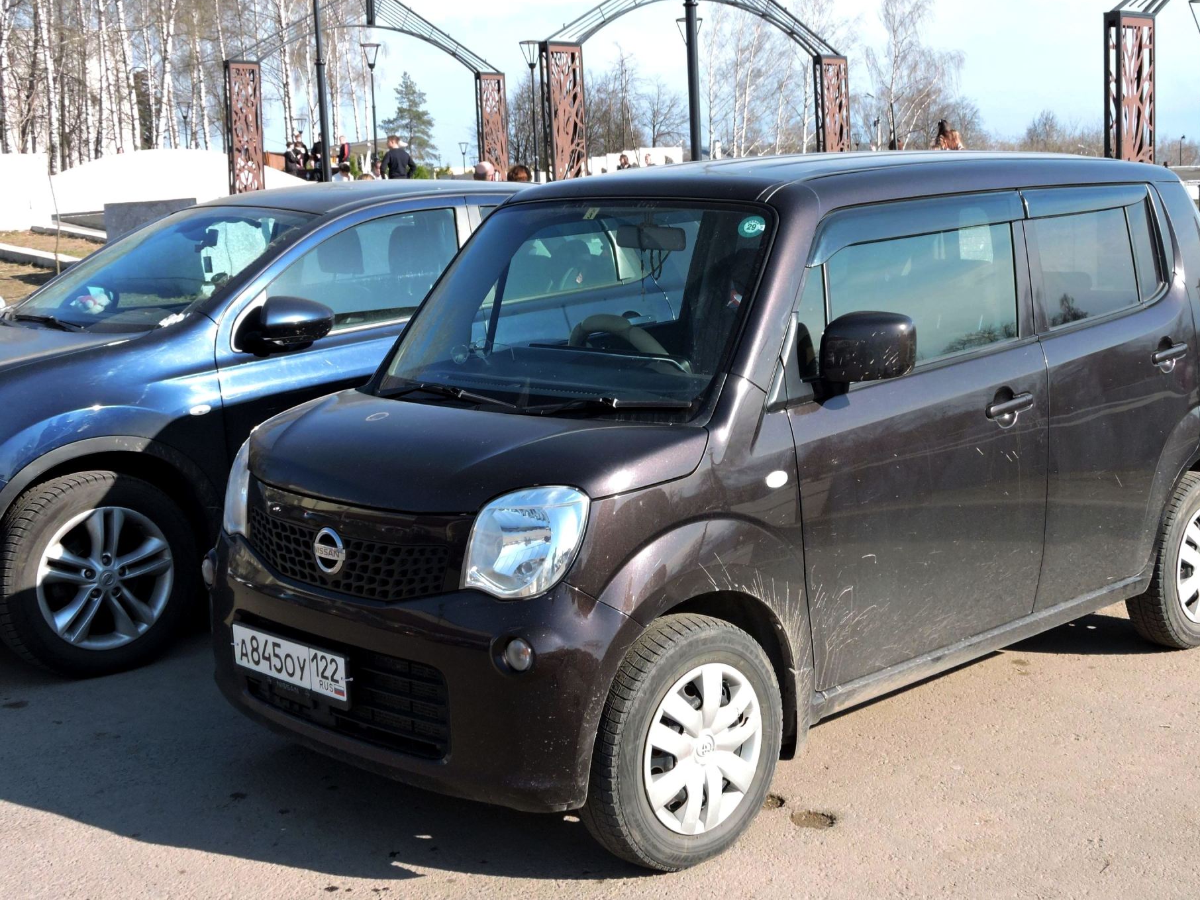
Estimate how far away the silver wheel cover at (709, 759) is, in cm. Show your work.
Edges: (722, 662), (678, 834)
Real span ≈ 41.3 cm
Apparent span = √((722 - 678)² + (834 - 662)²) = 178 px
Focal length ≈ 1530 px
Distance from the camera = focal length · real span / apparent span = 1530 · 41.3 / 178 = 355.0 cm
